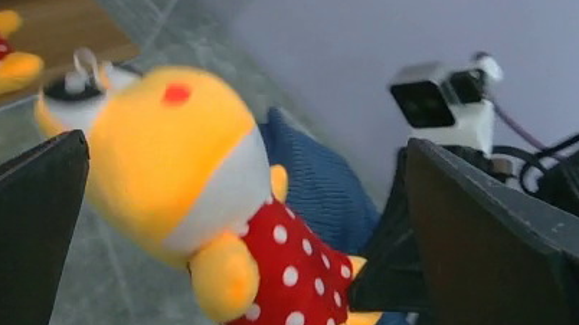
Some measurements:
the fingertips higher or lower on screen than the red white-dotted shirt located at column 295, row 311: Higher.
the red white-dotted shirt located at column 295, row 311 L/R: Right.
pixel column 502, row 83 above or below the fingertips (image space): Above.
